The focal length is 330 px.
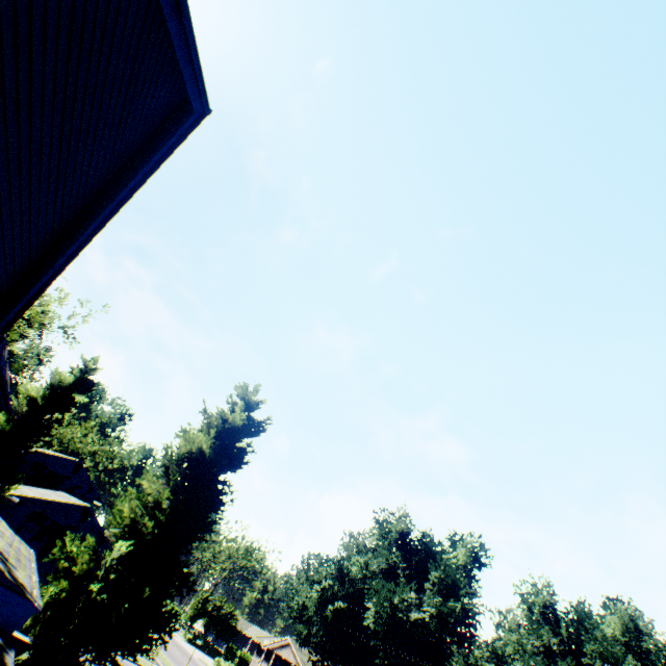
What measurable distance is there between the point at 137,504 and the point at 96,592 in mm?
3904

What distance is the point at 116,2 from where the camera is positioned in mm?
4117

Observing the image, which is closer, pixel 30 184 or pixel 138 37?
pixel 138 37

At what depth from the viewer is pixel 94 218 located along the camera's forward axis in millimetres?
7016

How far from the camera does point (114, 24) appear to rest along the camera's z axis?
4340mm

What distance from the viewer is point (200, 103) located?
6547 mm

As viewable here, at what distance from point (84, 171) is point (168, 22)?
323 cm

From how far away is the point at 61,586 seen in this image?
14.1m

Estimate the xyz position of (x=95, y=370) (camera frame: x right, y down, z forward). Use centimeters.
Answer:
(-2307, 369, 3231)

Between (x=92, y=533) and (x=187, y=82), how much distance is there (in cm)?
4190

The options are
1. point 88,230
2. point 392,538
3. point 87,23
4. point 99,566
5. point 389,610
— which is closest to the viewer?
point 87,23

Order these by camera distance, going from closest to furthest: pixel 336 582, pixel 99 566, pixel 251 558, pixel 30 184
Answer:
pixel 30 184 → pixel 99 566 → pixel 336 582 → pixel 251 558

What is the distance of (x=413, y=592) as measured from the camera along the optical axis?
3450 centimetres

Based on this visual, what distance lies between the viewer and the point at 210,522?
19.4m

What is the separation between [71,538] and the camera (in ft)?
55.0

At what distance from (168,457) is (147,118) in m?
18.7

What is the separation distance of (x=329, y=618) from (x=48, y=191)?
1707 inches

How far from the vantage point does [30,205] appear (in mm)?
5809

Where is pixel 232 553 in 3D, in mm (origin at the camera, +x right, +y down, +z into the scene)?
(-23107, 50644, 76625)

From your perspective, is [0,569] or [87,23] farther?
[0,569]

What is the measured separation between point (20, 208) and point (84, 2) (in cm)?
351

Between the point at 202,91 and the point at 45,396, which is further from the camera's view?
the point at 45,396

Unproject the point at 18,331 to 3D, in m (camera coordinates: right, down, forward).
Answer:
(-20.86, -0.10, 22.06)
